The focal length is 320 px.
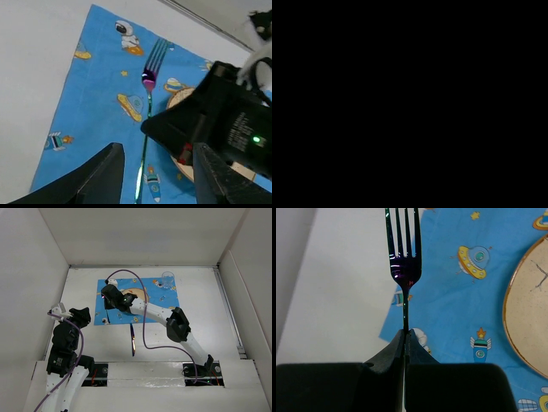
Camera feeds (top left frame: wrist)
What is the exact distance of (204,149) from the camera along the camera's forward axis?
0.13 metres

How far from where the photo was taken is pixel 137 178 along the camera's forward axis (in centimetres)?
44.7

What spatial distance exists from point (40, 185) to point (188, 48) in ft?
1.33

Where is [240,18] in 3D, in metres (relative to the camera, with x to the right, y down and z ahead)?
(0.247, -0.200, 0.732)

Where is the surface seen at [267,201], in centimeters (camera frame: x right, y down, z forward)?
(3.2, 2.4, 7.4)

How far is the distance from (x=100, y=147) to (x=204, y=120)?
8.52 inches

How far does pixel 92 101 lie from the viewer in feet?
1.58

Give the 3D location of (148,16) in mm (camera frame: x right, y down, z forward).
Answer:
(26, -174, 647)

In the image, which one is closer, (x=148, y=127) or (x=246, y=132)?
(x=246, y=132)

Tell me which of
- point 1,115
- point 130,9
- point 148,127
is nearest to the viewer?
point 148,127

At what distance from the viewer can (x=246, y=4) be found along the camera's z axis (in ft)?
2.30

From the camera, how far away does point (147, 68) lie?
0.56 meters

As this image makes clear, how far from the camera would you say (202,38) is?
0.69 m

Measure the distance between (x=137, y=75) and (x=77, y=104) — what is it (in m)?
0.13

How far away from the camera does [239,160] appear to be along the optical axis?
0.25 metres

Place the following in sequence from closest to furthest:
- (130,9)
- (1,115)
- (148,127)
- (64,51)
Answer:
(148,127) < (1,115) < (64,51) < (130,9)

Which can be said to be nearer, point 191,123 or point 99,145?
point 191,123

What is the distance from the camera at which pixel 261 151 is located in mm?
235

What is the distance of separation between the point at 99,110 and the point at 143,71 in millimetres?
125

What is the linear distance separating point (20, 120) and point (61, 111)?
5.5 centimetres

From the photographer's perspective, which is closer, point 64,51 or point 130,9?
point 64,51

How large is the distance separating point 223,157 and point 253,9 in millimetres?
547

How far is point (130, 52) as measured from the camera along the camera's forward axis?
56.8cm
